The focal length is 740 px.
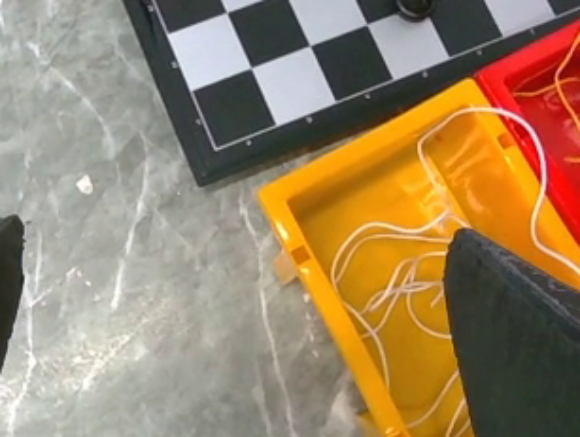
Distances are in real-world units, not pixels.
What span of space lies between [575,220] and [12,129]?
11.65 inches

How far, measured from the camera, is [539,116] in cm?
42.9

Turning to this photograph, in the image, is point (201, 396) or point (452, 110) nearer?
point (452, 110)

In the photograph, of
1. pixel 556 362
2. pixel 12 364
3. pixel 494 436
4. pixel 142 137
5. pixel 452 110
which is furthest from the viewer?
pixel 142 137

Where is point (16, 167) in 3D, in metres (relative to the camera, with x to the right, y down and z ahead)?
(-0.151, -0.028, 0.401)

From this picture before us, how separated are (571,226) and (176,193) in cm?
20.2

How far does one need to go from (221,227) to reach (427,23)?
0.164 meters

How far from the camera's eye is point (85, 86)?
412mm

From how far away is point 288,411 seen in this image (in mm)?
394

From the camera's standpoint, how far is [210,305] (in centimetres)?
39.9

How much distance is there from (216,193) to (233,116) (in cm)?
4.4

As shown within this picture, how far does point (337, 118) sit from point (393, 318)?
11.2 centimetres

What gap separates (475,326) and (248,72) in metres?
0.295

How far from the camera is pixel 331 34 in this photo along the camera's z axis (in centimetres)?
41.0

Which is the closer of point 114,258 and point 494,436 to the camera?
point 494,436

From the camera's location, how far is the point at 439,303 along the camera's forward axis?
1.341 ft

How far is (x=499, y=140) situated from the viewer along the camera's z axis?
0.350 metres

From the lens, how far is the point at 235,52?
40.3cm

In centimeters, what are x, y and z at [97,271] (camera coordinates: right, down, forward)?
(-10.3, 2.8, 39.6)

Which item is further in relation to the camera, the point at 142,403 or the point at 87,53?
the point at 87,53

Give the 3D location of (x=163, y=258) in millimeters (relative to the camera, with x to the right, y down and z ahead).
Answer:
(-68, 21, 401)

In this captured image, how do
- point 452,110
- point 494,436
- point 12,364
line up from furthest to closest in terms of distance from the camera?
point 12,364, point 452,110, point 494,436

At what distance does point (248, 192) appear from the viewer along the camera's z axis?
411 mm
